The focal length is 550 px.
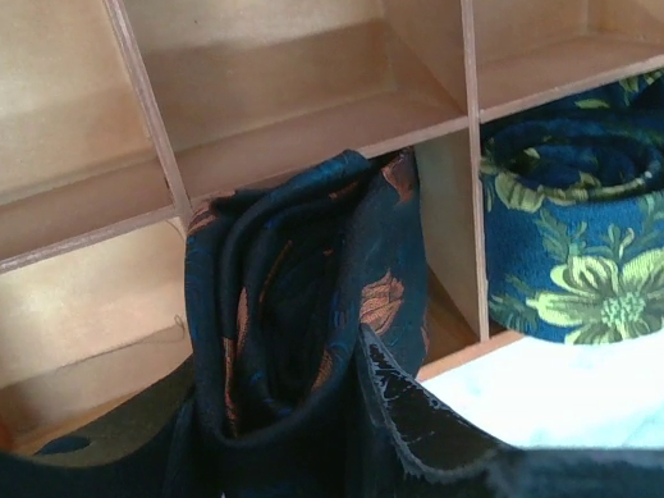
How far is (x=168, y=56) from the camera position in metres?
0.164

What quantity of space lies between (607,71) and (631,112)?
0.033 m

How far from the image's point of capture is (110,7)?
114mm

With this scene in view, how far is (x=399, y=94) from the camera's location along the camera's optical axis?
0.615 feet

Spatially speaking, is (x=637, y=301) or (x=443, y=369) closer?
(x=637, y=301)

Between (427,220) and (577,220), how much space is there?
0.201 ft

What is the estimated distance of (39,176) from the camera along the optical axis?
0.544 ft

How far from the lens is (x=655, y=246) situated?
0.492ft

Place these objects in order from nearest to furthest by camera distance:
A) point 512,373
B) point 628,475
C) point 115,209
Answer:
point 628,475 → point 115,209 → point 512,373

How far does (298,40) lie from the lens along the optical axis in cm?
17.6

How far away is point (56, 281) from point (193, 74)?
0.265 feet

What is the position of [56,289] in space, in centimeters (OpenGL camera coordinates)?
(-9.1, -1.3, -18.0)

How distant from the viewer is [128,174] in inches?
6.54

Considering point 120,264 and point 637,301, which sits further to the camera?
point 120,264

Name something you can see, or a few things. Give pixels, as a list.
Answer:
- rolled orange tie [287, 314]
- green tie [608, 250]

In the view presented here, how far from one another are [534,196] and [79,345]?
0.515 ft

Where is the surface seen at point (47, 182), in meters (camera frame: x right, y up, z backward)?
(-0.088, 0.021, -0.167)

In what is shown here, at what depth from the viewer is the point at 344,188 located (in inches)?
5.78
